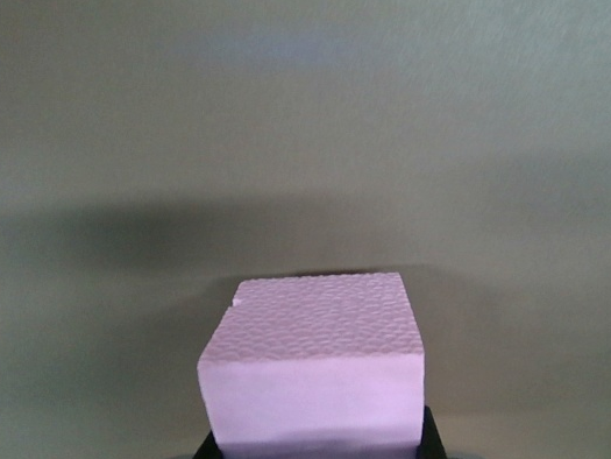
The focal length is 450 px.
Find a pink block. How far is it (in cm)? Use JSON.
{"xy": [312, 364], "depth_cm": 11.1}
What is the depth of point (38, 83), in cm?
17.5
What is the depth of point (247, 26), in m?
0.168
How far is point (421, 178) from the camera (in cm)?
18.4
